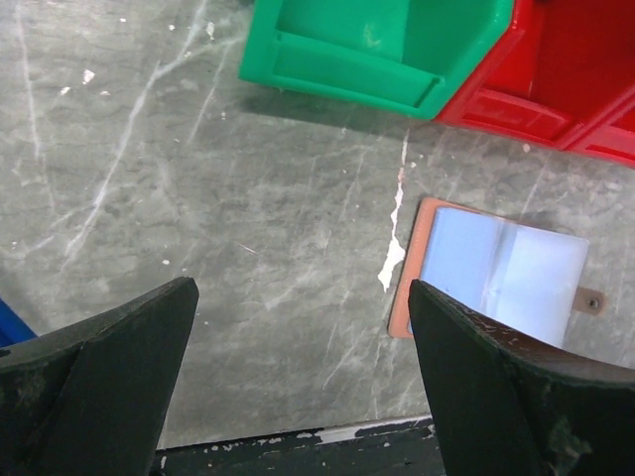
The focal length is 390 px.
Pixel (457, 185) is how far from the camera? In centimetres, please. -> 29.2 centimetres
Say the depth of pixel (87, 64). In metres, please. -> 0.190 metres
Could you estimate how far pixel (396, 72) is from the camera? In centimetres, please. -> 20.6 centimetres
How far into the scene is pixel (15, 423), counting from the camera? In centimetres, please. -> 6.2 centimetres
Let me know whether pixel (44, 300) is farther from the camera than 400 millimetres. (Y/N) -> N
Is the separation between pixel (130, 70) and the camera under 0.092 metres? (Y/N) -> N
